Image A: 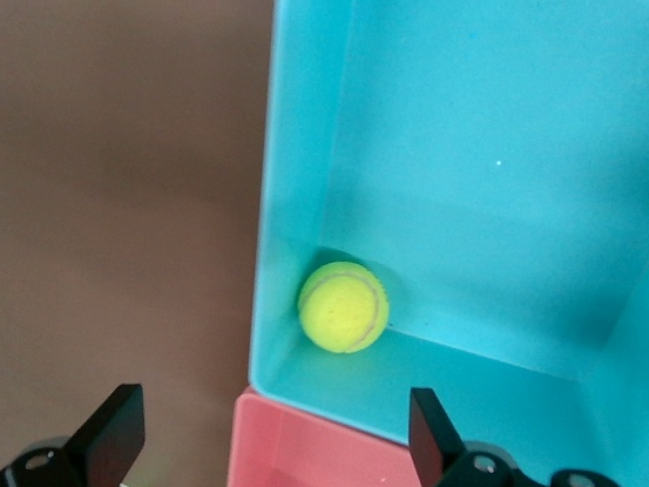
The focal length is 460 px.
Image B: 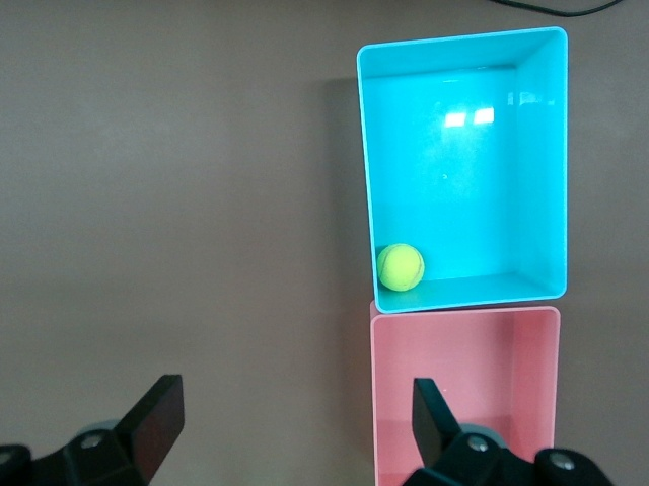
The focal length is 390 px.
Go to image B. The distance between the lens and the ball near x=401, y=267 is 53.2 centimetres.
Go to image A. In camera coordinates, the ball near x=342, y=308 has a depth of 30.8 centimetres.
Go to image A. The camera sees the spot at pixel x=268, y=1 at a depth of 28.3 centimetres.
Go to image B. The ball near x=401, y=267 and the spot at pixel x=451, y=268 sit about 10.0 centimetres from each other.
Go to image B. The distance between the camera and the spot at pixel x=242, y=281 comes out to 58.9 centimetres.
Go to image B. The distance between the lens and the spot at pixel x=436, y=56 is 48.8 centimetres.
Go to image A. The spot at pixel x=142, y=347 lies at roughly 46.2 centimetres from the camera.
